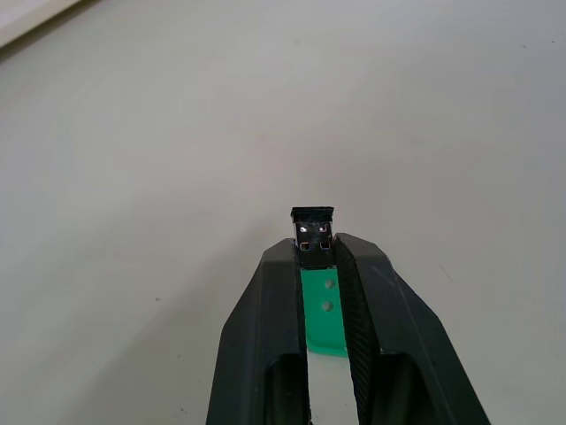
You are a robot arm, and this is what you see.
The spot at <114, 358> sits 5.4 in from the camera.
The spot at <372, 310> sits 2.6 in from the camera.
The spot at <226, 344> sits 2.5 in from the camera.
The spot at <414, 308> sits 2.6 in from the camera.
